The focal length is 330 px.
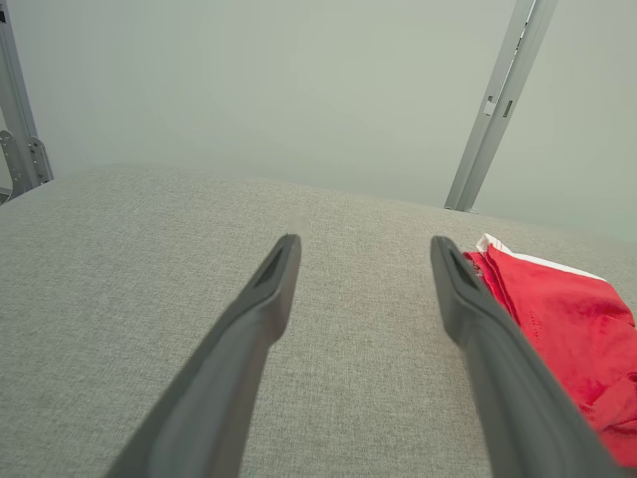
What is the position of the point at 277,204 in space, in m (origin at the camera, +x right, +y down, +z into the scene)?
(-0.048, -0.041, 0.389)

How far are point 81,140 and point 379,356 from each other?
33.68 inches

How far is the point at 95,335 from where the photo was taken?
22.1cm

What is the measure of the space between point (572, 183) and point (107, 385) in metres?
0.907

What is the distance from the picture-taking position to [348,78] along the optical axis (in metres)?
0.635

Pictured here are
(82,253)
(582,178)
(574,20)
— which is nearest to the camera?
(82,253)

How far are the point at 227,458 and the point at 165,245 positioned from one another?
0.269 meters

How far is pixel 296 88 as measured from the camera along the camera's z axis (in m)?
0.657

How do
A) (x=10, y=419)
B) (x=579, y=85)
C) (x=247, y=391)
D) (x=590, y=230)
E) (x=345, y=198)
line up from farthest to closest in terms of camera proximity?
(x=590, y=230), (x=579, y=85), (x=345, y=198), (x=10, y=419), (x=247, y=391)

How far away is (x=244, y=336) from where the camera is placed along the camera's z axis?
0.072 m

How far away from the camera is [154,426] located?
0.187 ft

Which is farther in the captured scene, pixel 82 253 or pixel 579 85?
pixel 579 85

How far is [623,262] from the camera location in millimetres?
383

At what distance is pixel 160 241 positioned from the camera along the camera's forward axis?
305 mm

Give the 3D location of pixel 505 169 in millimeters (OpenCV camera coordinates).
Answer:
(434, -161, 702)

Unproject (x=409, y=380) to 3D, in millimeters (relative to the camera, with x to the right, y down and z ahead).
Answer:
(61, 95, 214)

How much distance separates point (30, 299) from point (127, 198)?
5.98 inches

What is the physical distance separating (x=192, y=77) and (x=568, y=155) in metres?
0.835

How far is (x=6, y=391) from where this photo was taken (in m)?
0.187

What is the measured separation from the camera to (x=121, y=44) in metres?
0.648

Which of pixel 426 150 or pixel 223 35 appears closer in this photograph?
pixel 223 35

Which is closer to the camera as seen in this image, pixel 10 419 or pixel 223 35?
pixel 10 419

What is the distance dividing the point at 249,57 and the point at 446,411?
26.63 inches
